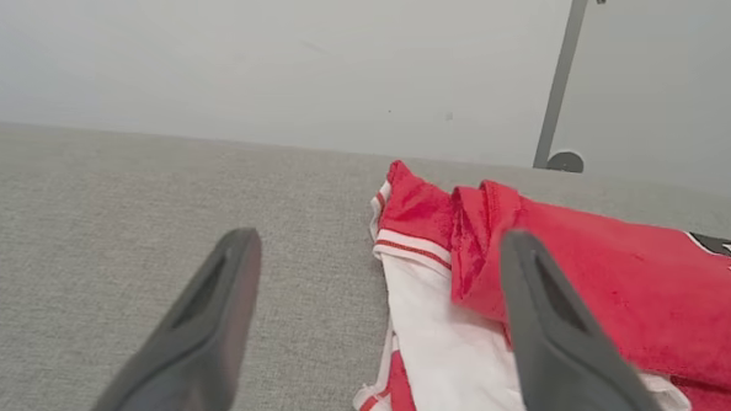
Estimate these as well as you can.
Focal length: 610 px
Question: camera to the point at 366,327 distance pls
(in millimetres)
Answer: 299 mm

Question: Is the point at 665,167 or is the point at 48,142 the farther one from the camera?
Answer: the point at 665,167

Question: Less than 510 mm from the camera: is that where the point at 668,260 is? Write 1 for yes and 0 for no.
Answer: 1

